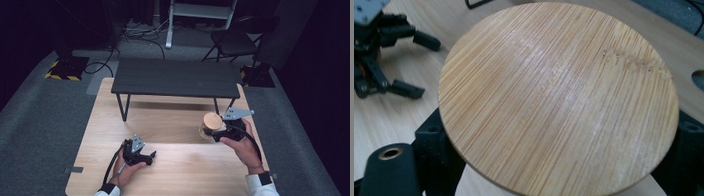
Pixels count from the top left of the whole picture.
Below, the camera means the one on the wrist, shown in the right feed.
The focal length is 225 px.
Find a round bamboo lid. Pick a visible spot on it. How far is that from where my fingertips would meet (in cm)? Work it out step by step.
Where the fingertips would meet: pixel (545, 99), depth ≈ 11.2 cm
Round bamboo lid: pixel (557, 97), depth ≈ 7.2 cm
Ahead = object depth - fingertip depth = 7.2 - 11.2 = -4.0 cm
Right of the fingertips ≈ 0.0 cm
Down from the fingertips ≈ -0.3 cm
Distance = √(ahead² + right² + down²) = √((-4.0)² + 0.0² + (-0.3)²) = 4.0 cm
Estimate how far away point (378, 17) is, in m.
0.308
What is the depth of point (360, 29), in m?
0.297
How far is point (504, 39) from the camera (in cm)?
8.5
